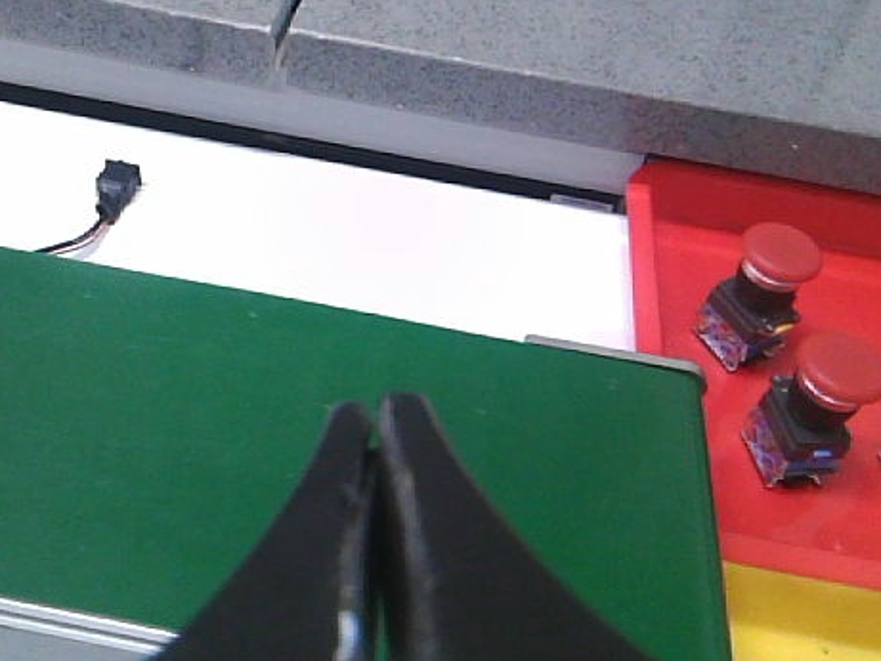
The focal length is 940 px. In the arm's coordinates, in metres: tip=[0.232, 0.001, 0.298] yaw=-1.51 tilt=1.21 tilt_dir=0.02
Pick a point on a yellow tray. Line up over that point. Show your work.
Yellow tray: at (805, 629)
Where the gripper would land: below the image
Offset right in the image ~ 0.200 m
Offset up in the image ~ 0.117 m
Image right, in the arm's axes = (cos(yaw), sin(yaw)) = (cos(-1.51), sin(-1.51)) = (0.061, -0.998)
Image up, in the arm's axes = (-sin(yaw), cos(yaw)) = (0.998, 0.061)
Move = offset right * image right + offset up * image up = 0.200 * (0.061, -0.998) + 0.117 * (0.998, 0.061) = (0.129, -0.192) m
Goal = tip + move = (0.232, 0.001) + (0.129, -0.192) = (0.361, -0.191) m
Length of the move = sqrt(0.129**2 + (-0.192)**2) = 0.231 m
Lined up before moving (within 0.02 m)? 0.231 >= 0.02, so no
